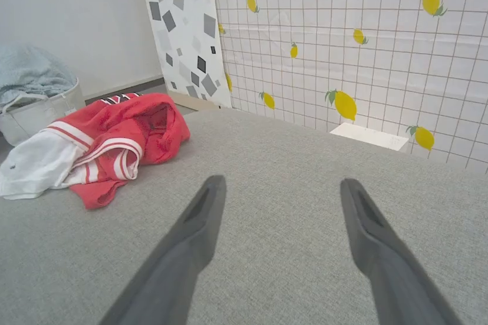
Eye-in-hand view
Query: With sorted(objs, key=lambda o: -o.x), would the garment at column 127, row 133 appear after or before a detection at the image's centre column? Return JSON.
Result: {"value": "after"}
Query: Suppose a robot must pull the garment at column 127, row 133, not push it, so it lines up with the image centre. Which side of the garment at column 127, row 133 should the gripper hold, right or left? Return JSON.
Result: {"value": "right"}
